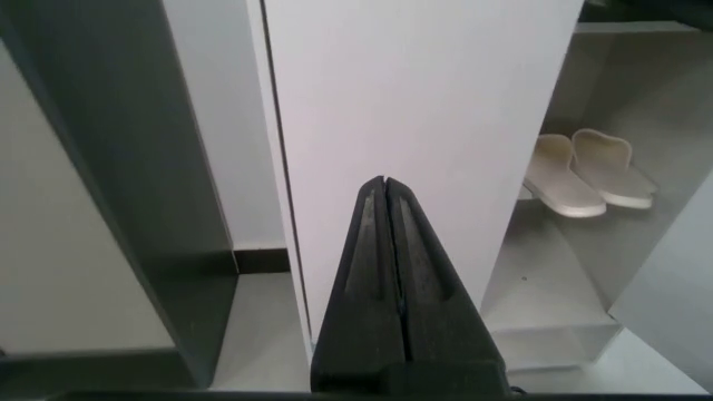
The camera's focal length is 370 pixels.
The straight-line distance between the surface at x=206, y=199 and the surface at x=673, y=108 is 679 mm.
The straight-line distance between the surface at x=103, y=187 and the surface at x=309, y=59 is 247 mm.
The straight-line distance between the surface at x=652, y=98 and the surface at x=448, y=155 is 335 mm.
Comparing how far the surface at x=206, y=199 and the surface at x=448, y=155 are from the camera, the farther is the surface at x=206, y=199.
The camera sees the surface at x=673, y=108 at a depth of 448 mm.
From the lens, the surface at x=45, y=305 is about 462 mm away.
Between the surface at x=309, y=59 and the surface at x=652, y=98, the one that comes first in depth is the surface at x=309, y=59.
